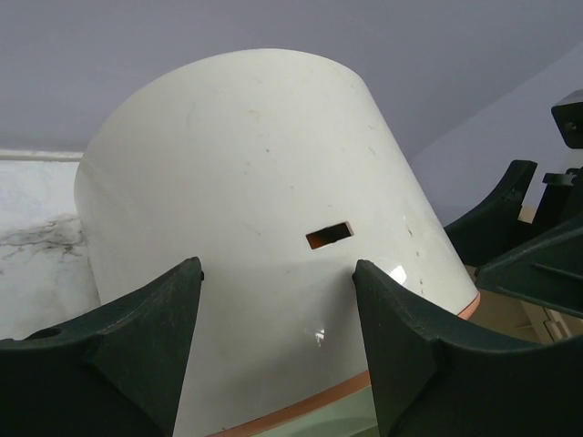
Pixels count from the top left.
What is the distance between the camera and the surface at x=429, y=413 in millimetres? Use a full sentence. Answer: The distance from the camera to the surface at x=429, y=413 is 72 millimetres.
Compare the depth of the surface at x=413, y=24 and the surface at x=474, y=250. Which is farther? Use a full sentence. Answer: Seen from the camera, of the surface at x=413, y=24 and the surface at x=474, y=250 the further one is the surface at x=413, y=24.
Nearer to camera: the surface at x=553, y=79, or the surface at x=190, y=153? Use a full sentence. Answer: When the surface at x=553, y=79 and the surface at x=190, y=153 are compared by distance to the camera, the closer is the surface at x=190, y=153.
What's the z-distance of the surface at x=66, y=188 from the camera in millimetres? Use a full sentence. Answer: The camera is separated from the surface at x=66, y=188 by 336 millimetres.
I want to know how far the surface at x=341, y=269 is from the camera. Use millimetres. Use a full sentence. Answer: From where the picture was taken, the surface at x=341, y=269 is about 152 millimetres away.
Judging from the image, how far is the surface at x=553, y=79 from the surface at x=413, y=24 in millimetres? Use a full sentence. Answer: From the surface at x=553, y=79 to the surface at x=413, y=24 it is 454 millimetres.
